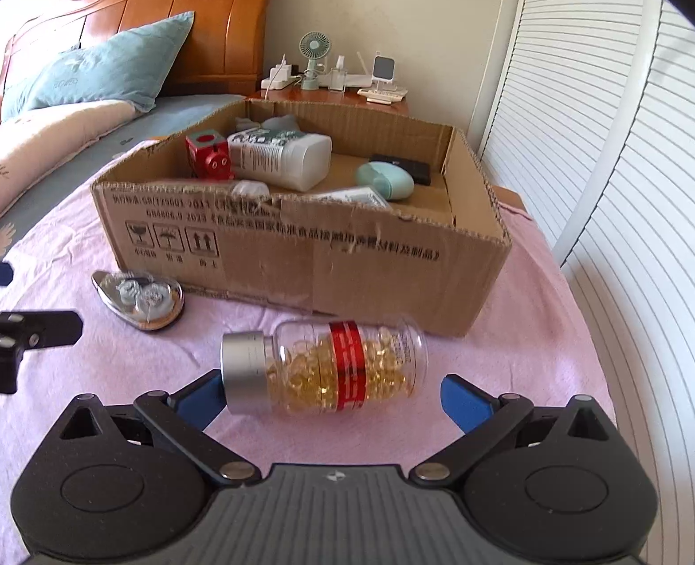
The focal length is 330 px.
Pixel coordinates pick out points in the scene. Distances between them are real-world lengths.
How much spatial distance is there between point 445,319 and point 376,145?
25.2cm

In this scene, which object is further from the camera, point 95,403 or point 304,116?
point 304,116

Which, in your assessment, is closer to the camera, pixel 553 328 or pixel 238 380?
pixel 238 380

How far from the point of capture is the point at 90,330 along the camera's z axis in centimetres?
17.0

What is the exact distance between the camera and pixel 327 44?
85.6 cm

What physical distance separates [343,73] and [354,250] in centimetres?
101.6

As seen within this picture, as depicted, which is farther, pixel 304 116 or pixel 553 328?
pixel 304 116

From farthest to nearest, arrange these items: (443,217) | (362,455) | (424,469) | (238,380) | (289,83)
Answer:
(289,83) > (443,217) > (362,455) > (238,380) > (424,469)

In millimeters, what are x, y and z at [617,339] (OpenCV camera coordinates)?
(390, 75, 352)

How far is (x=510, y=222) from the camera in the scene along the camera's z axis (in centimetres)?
32.8

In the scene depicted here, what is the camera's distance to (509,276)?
0.261m

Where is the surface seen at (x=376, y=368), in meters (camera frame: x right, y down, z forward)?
(0.012, 0.035, 0.133)

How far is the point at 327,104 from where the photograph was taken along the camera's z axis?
1.109ft

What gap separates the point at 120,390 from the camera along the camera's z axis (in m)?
0.147

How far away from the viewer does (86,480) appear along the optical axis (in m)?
0.037

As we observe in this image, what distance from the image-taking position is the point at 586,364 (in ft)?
0.639

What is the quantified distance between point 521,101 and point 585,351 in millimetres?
926

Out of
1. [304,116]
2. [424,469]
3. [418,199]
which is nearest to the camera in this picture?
[424,469]

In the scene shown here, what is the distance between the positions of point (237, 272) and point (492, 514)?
17.8 centimetres

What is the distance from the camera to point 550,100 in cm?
63.2

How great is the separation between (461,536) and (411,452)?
0.124 m

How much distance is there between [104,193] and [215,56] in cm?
103.8

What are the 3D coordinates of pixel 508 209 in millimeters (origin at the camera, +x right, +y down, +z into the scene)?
(192, -89, 356)
